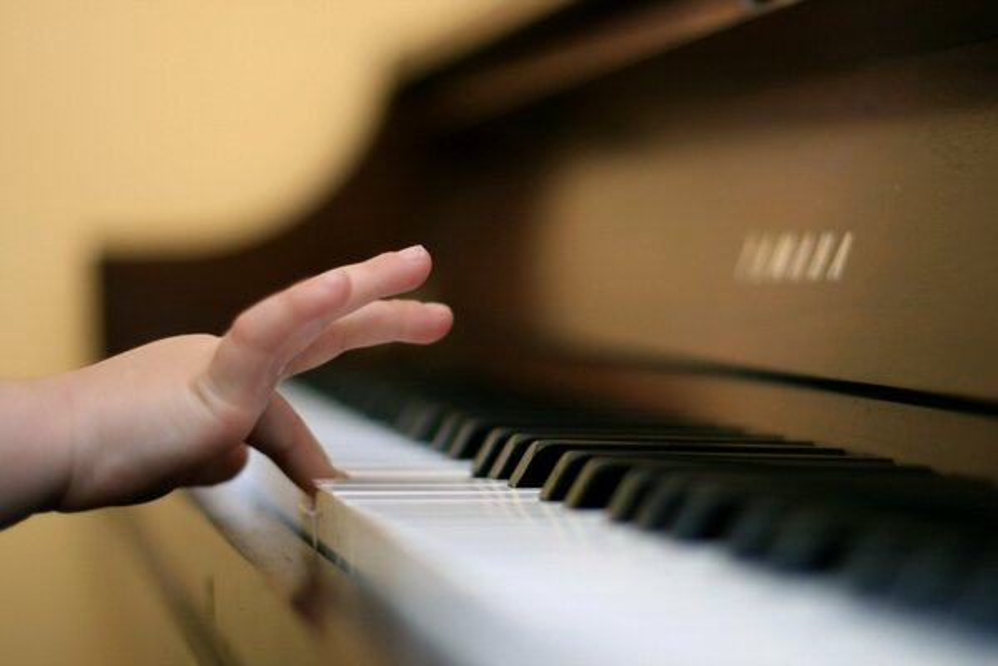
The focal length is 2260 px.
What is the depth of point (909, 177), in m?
0.623
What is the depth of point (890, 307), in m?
0.623
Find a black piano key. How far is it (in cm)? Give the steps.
Location: (614, 467)
Edges: (544, 483), (887, 460)
Span in the image = sqrt((887 - 544)^2 + (483 - 460)^2) = 344 px
Actual span: about 8.5 cm
Depth = focal length * actual span / span in the image = 2260 * 8.5 / 344 = 55.8 cm
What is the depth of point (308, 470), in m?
0.633
